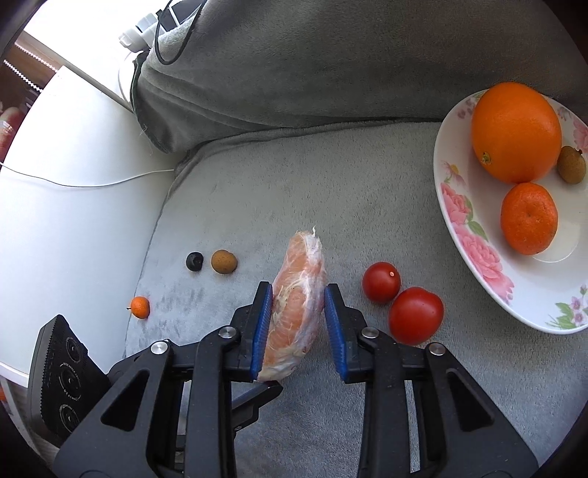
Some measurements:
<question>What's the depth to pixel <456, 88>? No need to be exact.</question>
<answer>116 mm</answer>
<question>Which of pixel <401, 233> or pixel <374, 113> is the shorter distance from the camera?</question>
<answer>Pixel <401, 233></answer>
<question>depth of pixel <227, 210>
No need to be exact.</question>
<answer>264 mm</answer>
